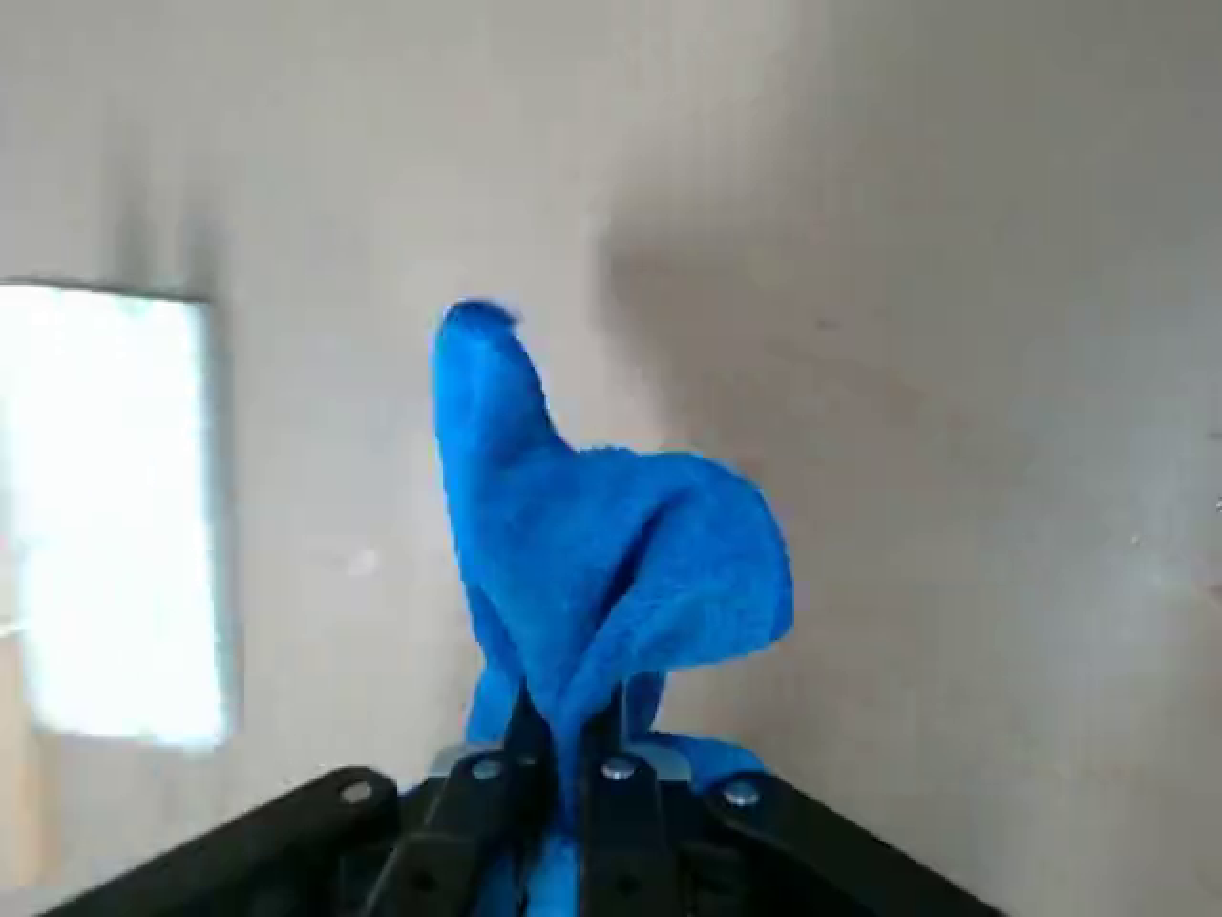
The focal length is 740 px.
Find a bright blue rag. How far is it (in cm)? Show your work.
Location: (617, 564)
Edge pixels: (459, 563), (778, 530)
Size in the image = √((778 − 459)² + (563 − 530)²) = 321 px
True size ≈ 6.7 cm
Distance = focal length × true size / size in the image = 740 × 6.7 / 321 = 15.4 cm
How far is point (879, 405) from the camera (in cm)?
33.3
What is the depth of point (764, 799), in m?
0.10
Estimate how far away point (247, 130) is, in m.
0.33
